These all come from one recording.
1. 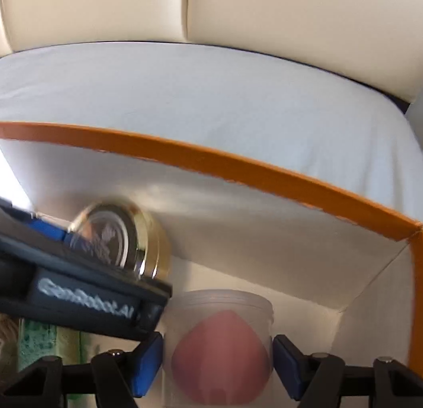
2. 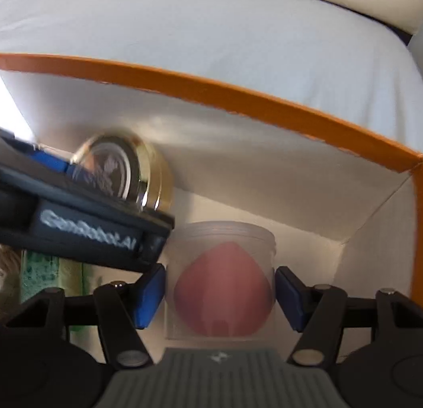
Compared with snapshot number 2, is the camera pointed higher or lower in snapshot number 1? Higher
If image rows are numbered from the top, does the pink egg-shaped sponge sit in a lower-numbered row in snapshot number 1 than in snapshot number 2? No
